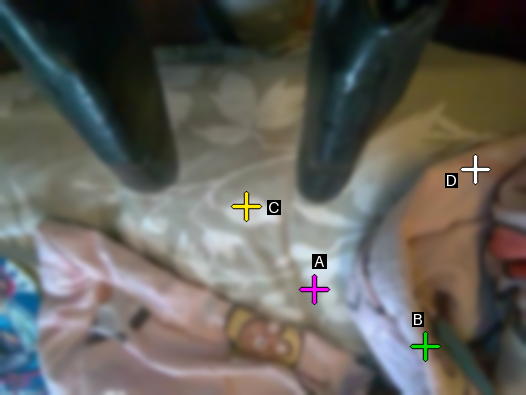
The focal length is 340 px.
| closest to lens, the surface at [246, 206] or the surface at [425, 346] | The surface at [425, 346] |
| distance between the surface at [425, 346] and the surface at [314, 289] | 10.5 centimetres |
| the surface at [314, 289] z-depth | 26.4 centimetres |
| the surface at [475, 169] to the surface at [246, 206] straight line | 14.7 centimetres |
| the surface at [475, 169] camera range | 19.9 centimetres |
